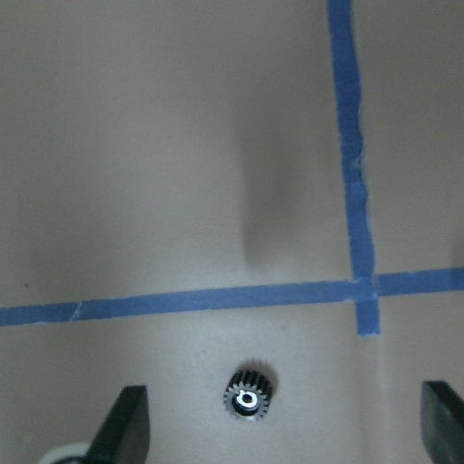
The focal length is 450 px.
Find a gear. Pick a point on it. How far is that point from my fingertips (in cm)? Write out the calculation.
Where the fingertips would meet: pixel (282, 397), depth ≈ 16.0 cm
Gear: pixel (247, 395), depth ≈ 21.0 cm
Ahead = object depth - fingertip depth = 21.0 - 16.0 = 5.0 cm
Right of the fingertips ≈ -1.3 cm
Down from the fingertips ≈ 1.8 cm
Total distance = √(ahead² + right² + down²) = √(5.0² + (-1.3)² + 1.8²) = 5.5 cm
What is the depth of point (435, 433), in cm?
13.5
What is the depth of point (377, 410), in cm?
20.4
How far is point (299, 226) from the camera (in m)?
0.19
